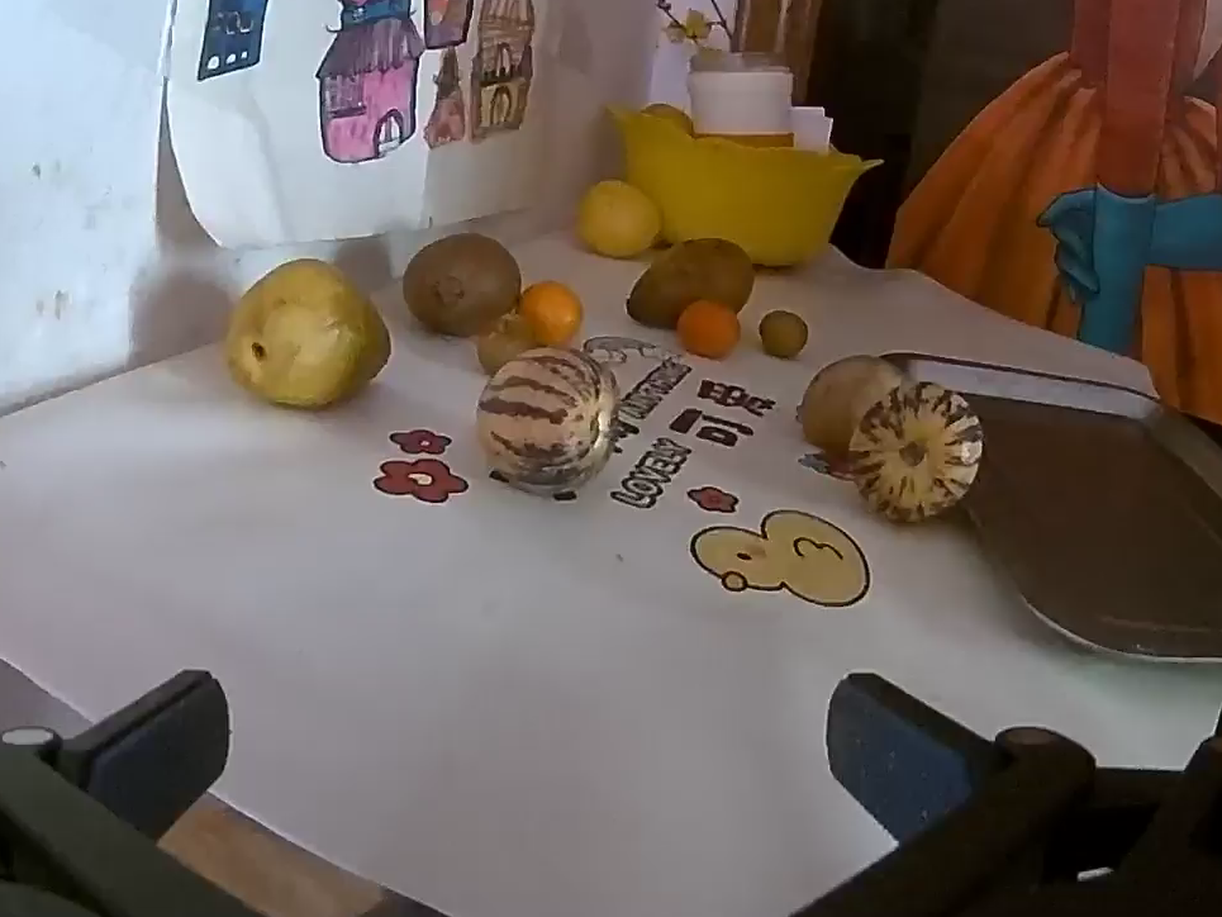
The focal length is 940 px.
How broad is the yellow pear seen at (305, 336)? Give it in cm.
=> 5.5 centimetres
Which of the white printed cloth seen at (394, 652) and the lemon seen at (618, 218) is at the greater distance from the camera?
=> the lemon
Depth-wise, which is further back, the yellow bowl seen at (736, 190) or the yellow pear seen at (305, 336)?
=> the yellow bowl
Along the viewing direction, how far away is the metal tray seen at (1154, 538)? Give it in cm.
=> 36.0 centimetres
What is the Euclidean distance between the lemon seen at (618, 218) and the metal tray seen at (1154, 538)? Give it in cm.
=> 42.3 centimetres
